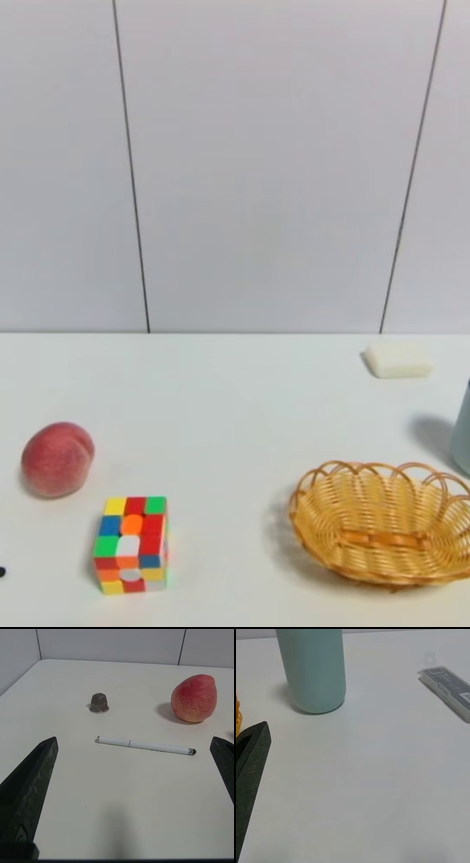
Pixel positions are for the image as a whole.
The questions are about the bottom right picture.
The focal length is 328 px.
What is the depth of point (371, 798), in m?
0.275
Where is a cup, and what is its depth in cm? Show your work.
Position in the image: (311, 660)
Edges: (283, 663), (343, 658)
Size in the image = sqrt((343 - 283)^2 + (663 - 658)^2) = 60 px
Actual size: about 6.6 cm
Distance = focal length * actual size / size in the image = 328 * 6.6 / 60 = 36.1 cm
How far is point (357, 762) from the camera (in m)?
0.315
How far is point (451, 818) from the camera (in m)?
0.250
